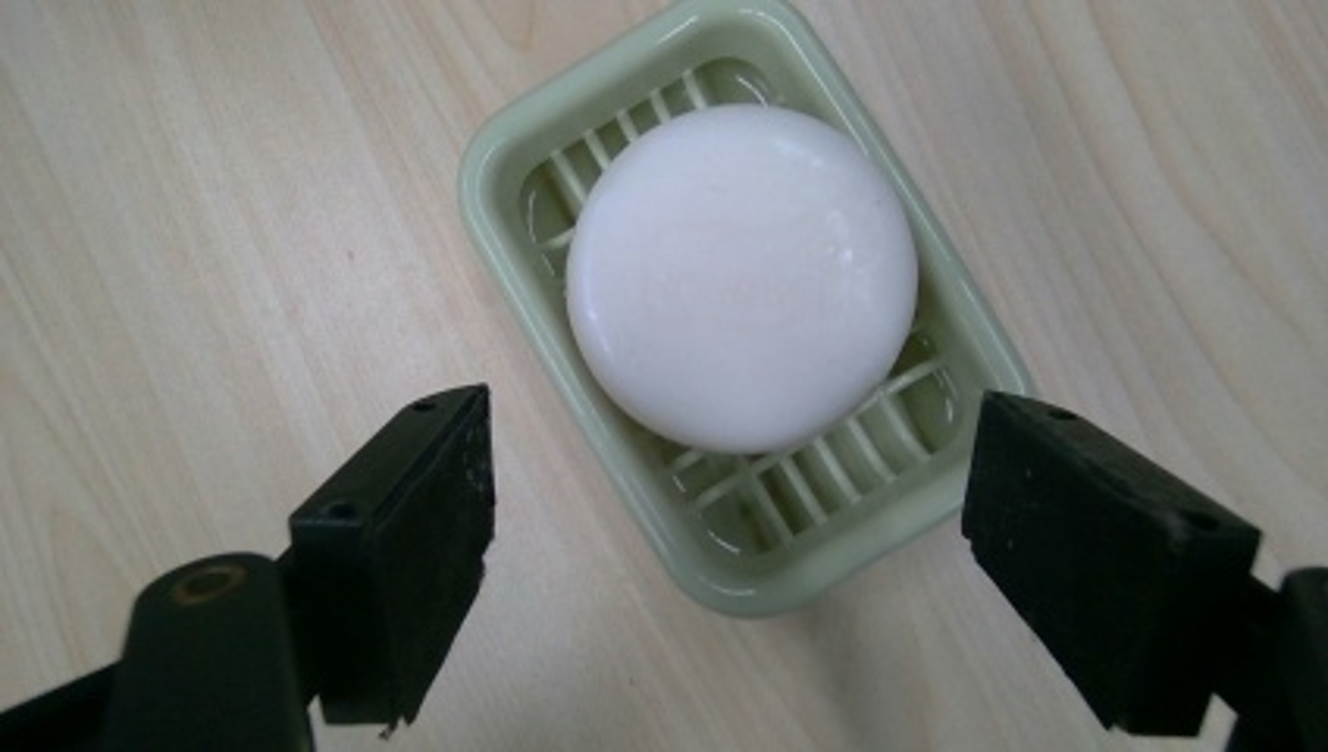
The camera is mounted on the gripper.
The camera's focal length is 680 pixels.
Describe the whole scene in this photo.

A round white bar, which looks like soap, rests in a pale green rectangular dish with a slatted bottom. The dish sits at an angle on a light surface with a wood-grain pattern. Two black gripper fingers reach in from the lower left and lower right.

What distance is the round white soap bar located at (743, 277) from the camera at (mm)? Answer in JSON.

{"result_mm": 120}

Give your best guess for how wide the round white soap bar located at (743, 277) is. Use mm. Answer in JSON.

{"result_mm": 62}

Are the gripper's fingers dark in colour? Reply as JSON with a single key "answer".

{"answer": "yes"}

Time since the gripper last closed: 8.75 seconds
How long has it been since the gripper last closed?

It has been 8.75 seconds since the gripper last closed.

How far is the round white soap bar located at (743, 277) to the pale green slatted soap dish located at (759, 568) (mm)? Answer in JSON.

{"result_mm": 64}

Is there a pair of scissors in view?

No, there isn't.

